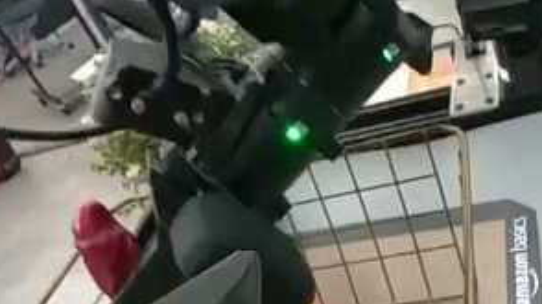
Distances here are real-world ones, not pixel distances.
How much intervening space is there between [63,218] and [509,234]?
2.681 m

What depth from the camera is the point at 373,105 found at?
2.162 ft

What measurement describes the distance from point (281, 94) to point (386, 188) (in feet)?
0.972

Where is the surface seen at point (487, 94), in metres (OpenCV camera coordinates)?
(0.217, -0.057, 0.578)

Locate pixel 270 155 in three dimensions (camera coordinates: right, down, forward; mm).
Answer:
(0, 2, 288)

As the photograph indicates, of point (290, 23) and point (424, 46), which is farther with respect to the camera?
point (424, 46)

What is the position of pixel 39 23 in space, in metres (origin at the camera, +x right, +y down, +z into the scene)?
(-1.496, -0.842, 4.168)

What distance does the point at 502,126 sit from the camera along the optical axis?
21.87 inches

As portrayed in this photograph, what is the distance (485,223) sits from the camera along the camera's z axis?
0.460 m

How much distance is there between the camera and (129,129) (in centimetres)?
27.7

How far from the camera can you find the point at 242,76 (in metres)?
0.297

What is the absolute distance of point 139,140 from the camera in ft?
1.634

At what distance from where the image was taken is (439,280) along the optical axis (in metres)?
0.432

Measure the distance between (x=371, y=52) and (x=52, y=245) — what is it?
2626 millimetres

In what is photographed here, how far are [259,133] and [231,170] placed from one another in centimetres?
2.2

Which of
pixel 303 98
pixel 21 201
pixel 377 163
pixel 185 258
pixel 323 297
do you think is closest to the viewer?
pixel 185 258

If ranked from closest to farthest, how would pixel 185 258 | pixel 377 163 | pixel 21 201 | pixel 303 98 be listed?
pixel 185 258, pixel 303 98, pixel 377 163, pixel 21 201

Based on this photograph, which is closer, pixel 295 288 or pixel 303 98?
pixel 295 288

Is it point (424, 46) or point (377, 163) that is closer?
point (424, 46)

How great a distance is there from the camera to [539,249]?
41.4 centimetres

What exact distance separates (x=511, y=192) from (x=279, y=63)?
0.933 ft

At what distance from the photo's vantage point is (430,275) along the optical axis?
1.447ft

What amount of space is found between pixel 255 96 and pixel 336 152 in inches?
2.06
